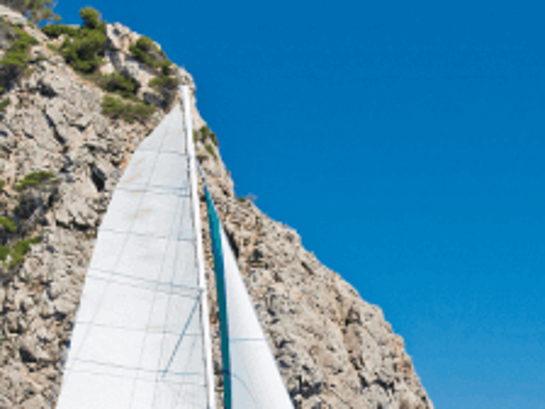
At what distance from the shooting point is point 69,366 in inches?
1763

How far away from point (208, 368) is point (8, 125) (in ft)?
129

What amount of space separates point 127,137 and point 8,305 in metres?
12.3

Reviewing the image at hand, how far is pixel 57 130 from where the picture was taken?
263 feet

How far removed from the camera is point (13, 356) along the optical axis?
233ft

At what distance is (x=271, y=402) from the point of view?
144 ft

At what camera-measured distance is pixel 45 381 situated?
70.1m

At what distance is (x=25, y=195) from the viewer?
255 feet

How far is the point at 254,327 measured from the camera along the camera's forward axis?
44386 mm

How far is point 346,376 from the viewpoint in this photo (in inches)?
3008

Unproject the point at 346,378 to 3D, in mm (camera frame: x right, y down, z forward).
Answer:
(4091, 9534, 76266)

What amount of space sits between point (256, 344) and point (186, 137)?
7.07 m

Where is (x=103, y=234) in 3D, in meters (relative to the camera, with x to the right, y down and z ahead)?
(-5.25, 0.99, 44.90)

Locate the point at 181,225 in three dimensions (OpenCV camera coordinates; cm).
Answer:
(-285, 69, 4528)

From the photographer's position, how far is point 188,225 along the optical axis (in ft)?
149

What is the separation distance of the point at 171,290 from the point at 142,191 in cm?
332
